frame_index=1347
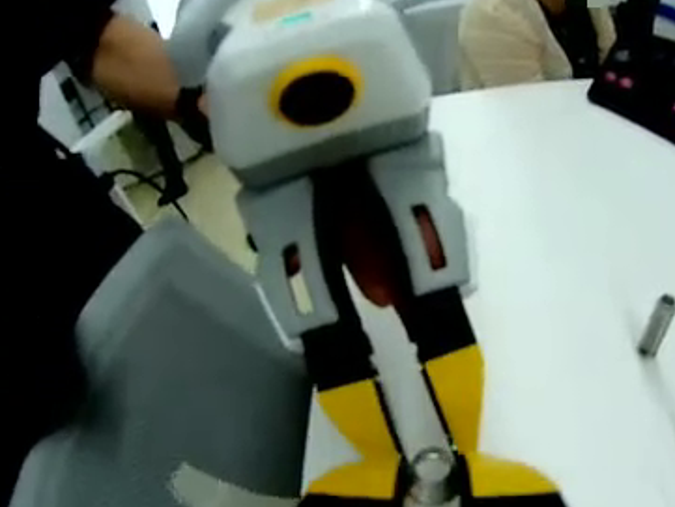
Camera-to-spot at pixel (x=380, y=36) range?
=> 0.096 metres
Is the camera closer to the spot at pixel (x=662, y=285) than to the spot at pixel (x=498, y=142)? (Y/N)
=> Y
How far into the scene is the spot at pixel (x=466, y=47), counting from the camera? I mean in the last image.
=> 0.735 metres
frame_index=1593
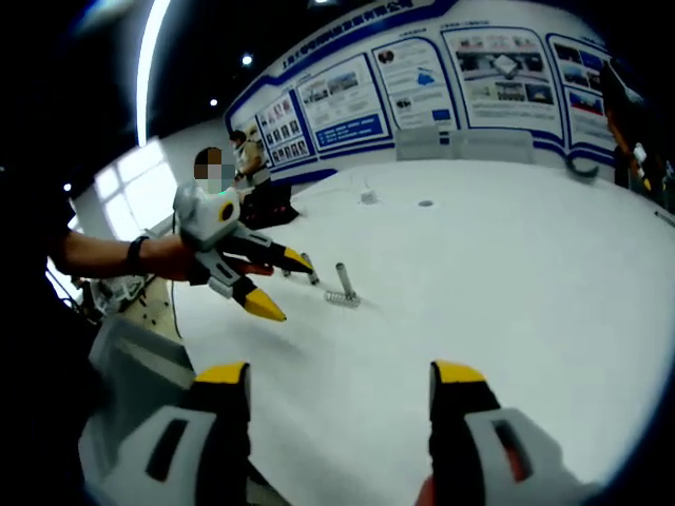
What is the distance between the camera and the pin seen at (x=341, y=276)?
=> 0.297 metres
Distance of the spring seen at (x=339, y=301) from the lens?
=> 0.319 metres
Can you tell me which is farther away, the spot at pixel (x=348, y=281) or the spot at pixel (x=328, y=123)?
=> The spot at pixel (x=328, y=123)
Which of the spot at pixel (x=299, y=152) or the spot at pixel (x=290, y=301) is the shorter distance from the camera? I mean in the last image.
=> The spot at pixel (x=290, y=301)
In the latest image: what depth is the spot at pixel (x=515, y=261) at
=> 0.262 metres
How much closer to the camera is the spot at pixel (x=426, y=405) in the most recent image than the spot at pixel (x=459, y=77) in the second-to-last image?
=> 0.717 metres
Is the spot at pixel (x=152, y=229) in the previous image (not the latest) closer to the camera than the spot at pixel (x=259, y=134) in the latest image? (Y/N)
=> Y
